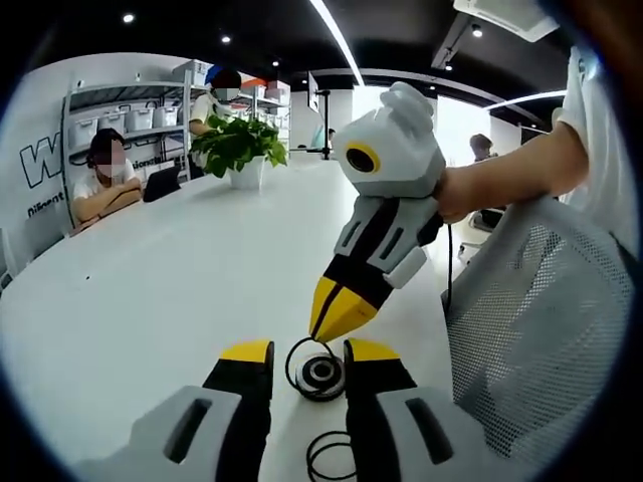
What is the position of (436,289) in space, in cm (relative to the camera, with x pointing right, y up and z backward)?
(17.2, -6.6, -26.6)

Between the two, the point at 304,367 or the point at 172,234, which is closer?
the point at 304,367

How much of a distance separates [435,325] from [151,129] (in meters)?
2.48

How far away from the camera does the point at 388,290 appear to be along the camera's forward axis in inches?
5.65

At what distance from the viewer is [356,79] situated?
423.4cm

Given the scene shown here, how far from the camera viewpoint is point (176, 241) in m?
0.38

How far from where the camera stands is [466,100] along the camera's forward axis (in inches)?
142.32

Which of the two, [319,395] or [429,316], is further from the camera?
[429,316]

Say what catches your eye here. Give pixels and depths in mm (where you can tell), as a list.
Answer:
- ring [296,353]
- wheel [319,373]: 147 mm

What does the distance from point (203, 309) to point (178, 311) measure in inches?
1.42

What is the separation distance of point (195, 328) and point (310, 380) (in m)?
0.14

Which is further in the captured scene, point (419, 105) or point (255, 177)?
point (255, 177)

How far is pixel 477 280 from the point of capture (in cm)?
20.7

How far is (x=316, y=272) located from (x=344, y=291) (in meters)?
0.16

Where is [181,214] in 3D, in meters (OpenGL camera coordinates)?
(-0.396, 0.086, -0.531)

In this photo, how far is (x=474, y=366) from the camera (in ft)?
0.47

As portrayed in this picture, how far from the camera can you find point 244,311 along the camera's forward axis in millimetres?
229

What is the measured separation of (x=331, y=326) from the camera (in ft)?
0.47
